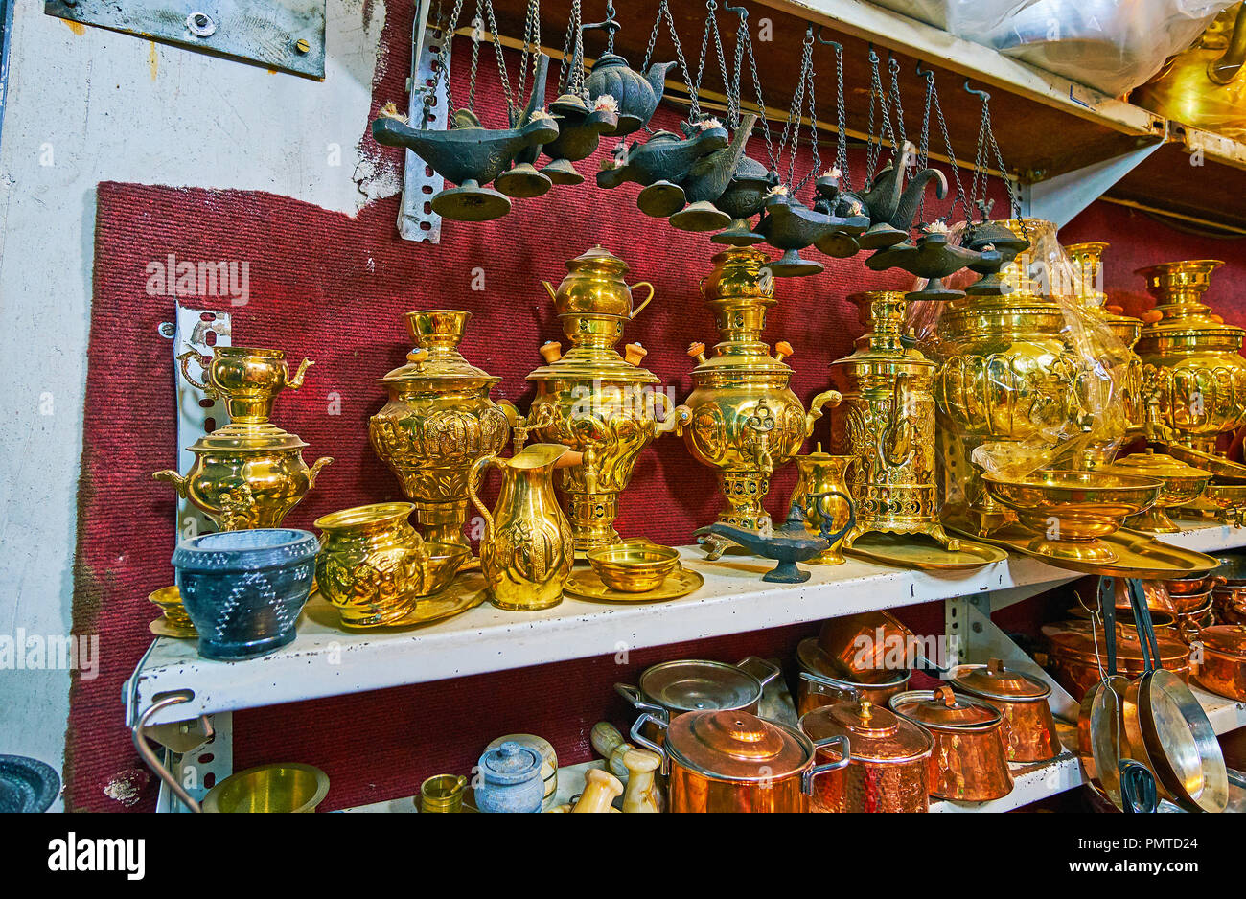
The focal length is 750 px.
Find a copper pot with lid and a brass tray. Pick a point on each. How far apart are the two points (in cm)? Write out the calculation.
Copper pot with lid: pixel (736, 762), depth ≈ 89.7 cm
Brass tray: pixel (1125, 549), depth ≈ 116.8 cm
Offset across the image ≈ 68.1 cm
Depth offset = 116.8 − 89.7 = 27.1 cm
Straight-line distance = √(offset across the image² + depth offset²) = √(68.1² + 27.1²) = 73.3 cm
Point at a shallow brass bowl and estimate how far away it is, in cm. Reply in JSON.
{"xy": [1074, 502], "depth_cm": 101.5}
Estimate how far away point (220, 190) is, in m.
0.948
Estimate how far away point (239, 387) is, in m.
0.838
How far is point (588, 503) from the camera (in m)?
1.041
